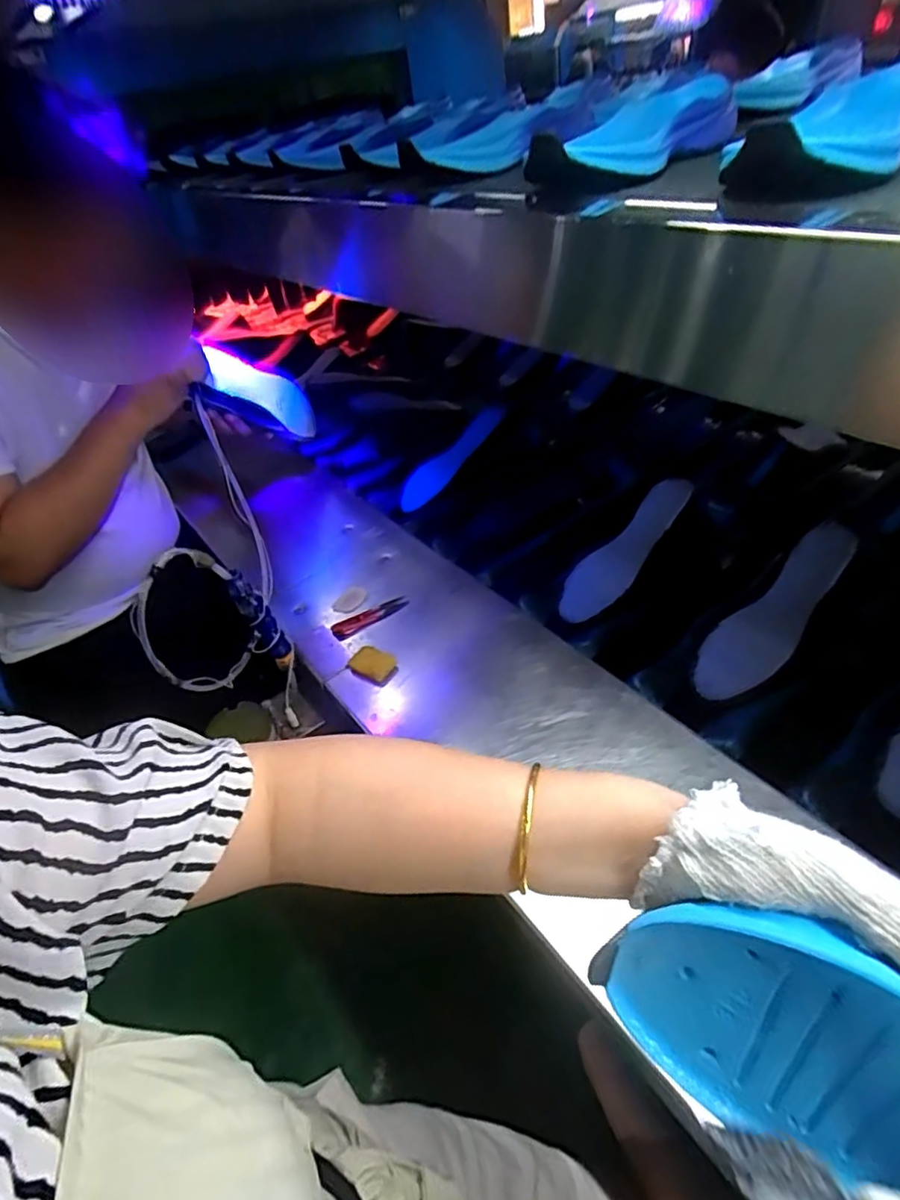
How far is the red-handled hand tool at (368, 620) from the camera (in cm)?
76.1
